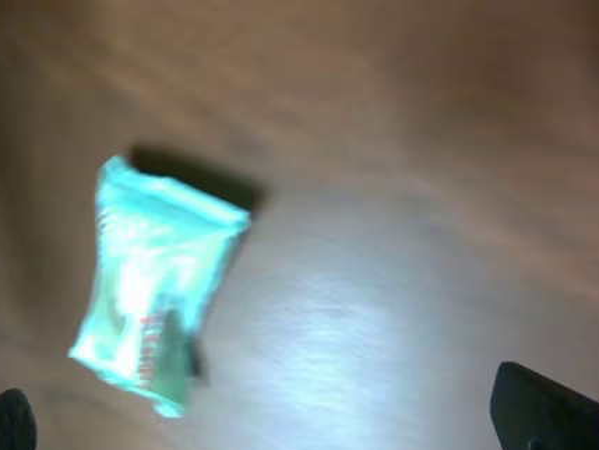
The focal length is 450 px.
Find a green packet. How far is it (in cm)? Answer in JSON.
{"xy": [169, 229], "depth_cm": 21.3}
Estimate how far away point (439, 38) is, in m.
0.165
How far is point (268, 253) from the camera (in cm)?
21.6
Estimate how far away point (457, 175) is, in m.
0.171
